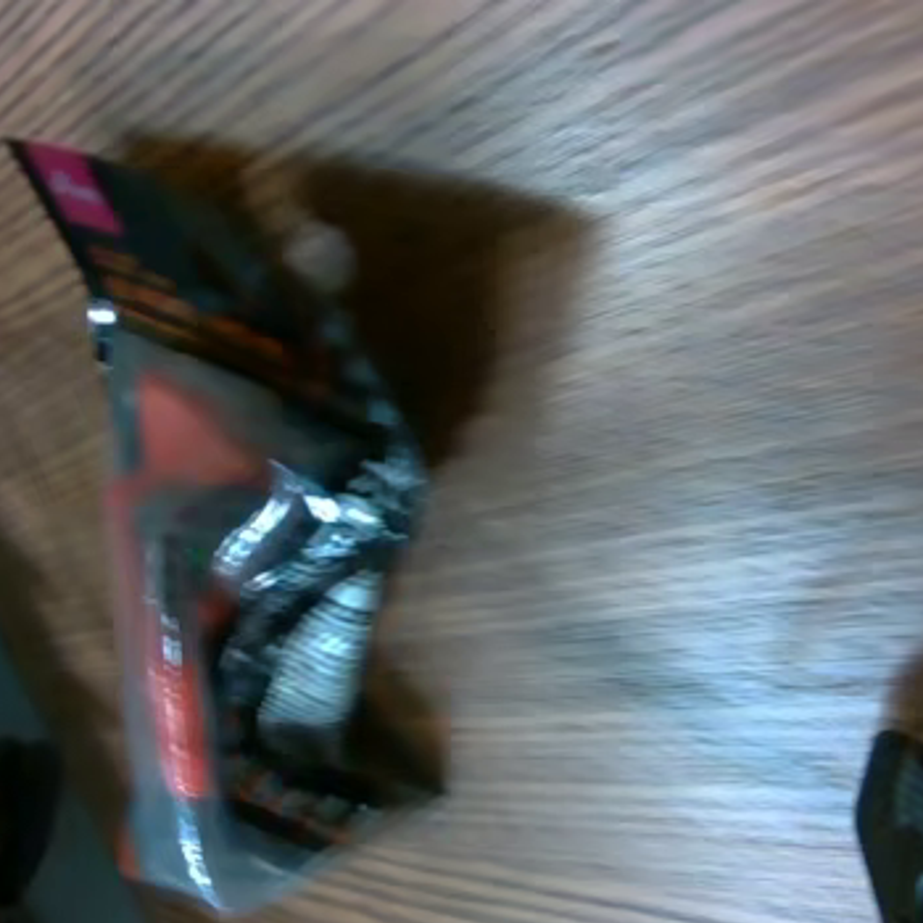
My hand camera: how far up or down to the packet from my aim? Use millimeters.
Just 21 millimetres up.

what depth is the packet at
Use millimeters.
112 millimetres or so.

The gripper needs to line up with the packet; what side-to-side move does that take? Use millimeters.
23 millimetres to the left to line up with the packet.

